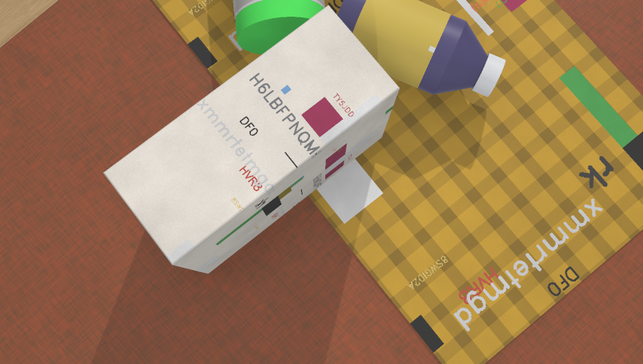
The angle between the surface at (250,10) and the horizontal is 37 deg.
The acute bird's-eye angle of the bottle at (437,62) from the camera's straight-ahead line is 65 deg.
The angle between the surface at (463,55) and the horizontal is 35 deg.
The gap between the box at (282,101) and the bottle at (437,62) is 0.9 centimetres.
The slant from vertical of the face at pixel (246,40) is 0 deg.
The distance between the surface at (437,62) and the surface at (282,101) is 13.5 centimetres.
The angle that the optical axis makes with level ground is 79 deg.
